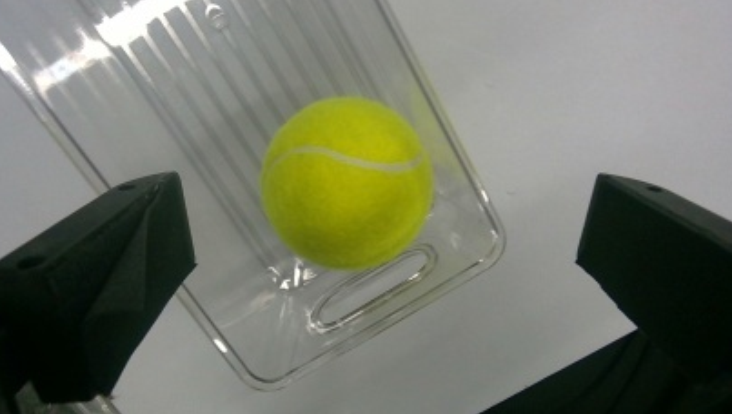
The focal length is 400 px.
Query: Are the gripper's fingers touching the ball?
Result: No, they are open on either side.
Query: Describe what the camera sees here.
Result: A yellow-green tennis ball with a white seam rests in a clear plastic tray with ridges along its bottom. The tray sits at an angle on a plain pale surface. Dark gripper fingers come in from the left and right edges of the photo.
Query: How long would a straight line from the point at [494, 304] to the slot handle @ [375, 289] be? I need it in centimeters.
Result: ~6.8 centimeters
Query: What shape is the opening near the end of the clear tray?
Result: It is a long slot with rounded ends.
